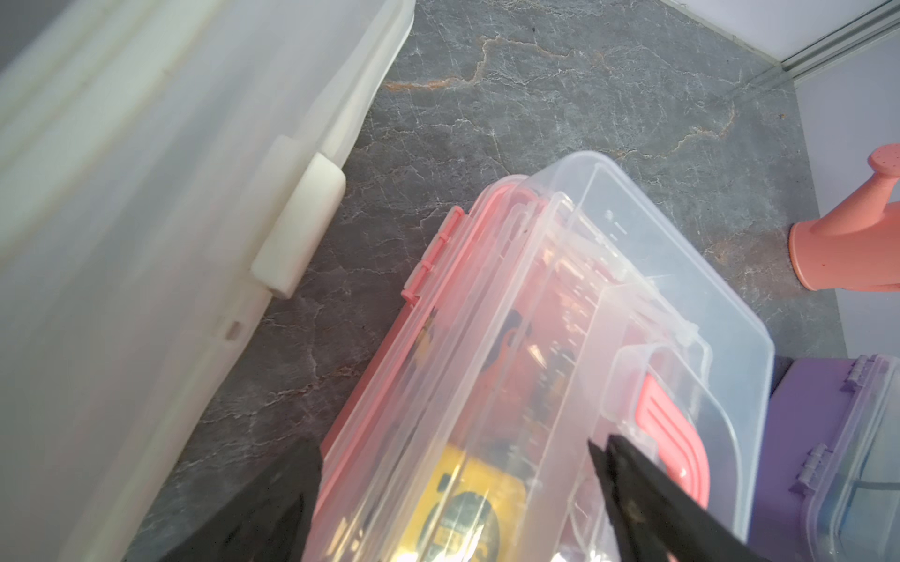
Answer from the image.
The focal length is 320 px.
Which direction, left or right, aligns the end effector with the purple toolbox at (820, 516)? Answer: Right, that's it.
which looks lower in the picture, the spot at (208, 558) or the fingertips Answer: In the picture, the spot at (208, 558) appears lower than the fingertips.
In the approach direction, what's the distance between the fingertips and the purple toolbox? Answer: Approximately 7.7 cm.
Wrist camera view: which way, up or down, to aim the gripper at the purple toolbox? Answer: Go down.
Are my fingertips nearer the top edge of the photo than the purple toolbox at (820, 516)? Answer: Yes.
